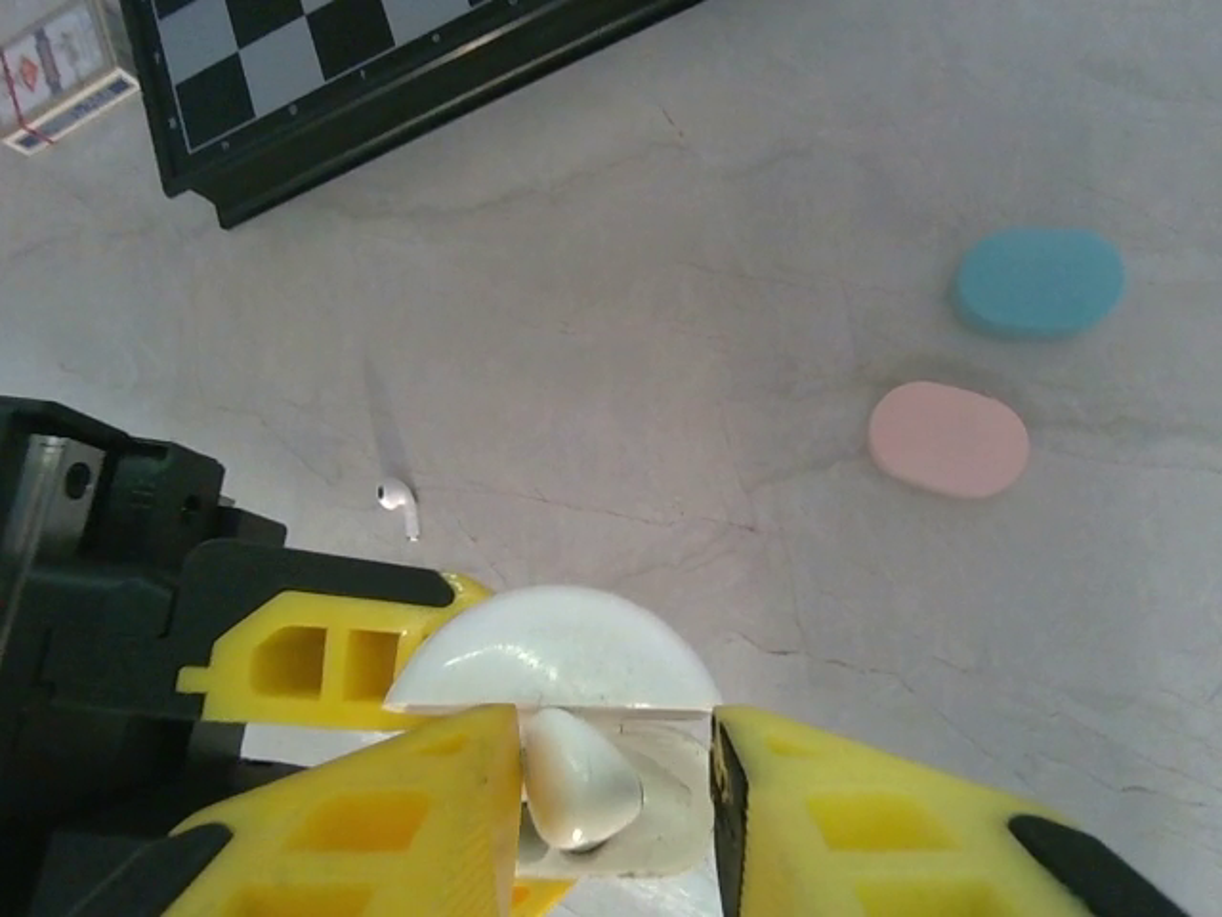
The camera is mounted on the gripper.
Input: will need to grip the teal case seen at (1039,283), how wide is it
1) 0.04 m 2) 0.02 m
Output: 1
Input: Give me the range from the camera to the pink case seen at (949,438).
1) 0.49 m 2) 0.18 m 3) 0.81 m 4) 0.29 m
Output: 4
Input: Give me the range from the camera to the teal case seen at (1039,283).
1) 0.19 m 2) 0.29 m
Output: 2
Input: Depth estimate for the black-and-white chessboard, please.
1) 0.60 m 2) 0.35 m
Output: 2
